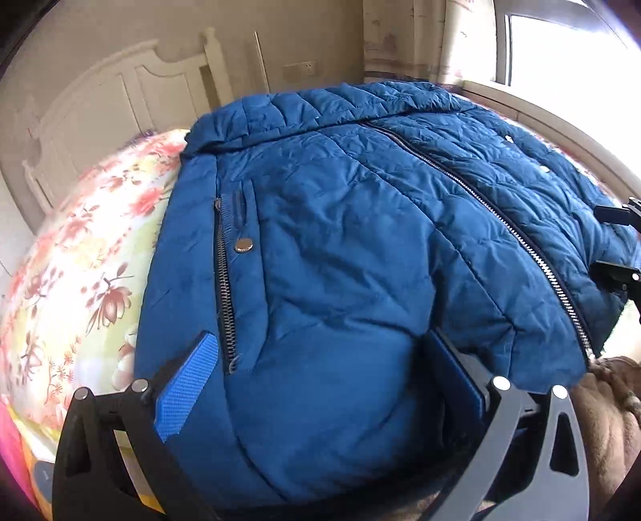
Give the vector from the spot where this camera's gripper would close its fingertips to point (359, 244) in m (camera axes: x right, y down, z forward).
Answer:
(0.022, -0.046, 0.006)

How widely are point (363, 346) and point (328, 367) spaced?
0.72 inches

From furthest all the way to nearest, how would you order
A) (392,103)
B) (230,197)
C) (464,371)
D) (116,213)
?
(392,103) → (116,213) → (230,197) → (464,371)

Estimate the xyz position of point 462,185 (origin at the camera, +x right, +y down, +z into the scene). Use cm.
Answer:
(11.2, -6.2, 16.5)

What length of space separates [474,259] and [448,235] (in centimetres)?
2.2

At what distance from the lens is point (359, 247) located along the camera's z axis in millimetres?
135

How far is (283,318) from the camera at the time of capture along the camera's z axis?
0.117m

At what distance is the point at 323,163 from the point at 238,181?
0.257ft

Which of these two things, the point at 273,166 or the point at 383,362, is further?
the point at 273,166

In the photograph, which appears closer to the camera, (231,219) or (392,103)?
(231,219)

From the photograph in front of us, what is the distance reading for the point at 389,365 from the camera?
97 mm

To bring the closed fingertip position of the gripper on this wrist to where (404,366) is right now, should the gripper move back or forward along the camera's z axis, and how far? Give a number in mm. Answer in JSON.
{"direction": "back", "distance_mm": 34}

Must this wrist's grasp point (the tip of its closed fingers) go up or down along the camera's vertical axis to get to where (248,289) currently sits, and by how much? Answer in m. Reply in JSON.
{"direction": "up", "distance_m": 0.021}

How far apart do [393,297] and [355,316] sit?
0.82 inches

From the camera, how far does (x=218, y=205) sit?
0.623 feet

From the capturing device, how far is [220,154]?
10.78 inches

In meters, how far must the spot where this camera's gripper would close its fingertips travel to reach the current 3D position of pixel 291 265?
0.038

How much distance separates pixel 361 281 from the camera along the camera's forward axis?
123 millimetres

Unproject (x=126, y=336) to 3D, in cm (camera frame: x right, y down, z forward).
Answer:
(-14.3, 5.3, 13.5)

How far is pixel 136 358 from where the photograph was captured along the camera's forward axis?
3.84 inches

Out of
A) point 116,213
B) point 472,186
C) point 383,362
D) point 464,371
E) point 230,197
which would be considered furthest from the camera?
point 116,213

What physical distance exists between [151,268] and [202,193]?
93 mm

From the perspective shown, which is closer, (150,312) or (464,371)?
(464,371)

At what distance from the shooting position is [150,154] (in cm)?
36.2

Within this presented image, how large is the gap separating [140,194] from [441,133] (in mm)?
410

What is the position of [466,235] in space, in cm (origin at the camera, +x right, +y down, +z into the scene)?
(8.4, -1.7, 12.5)

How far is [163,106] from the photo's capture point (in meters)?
0.823
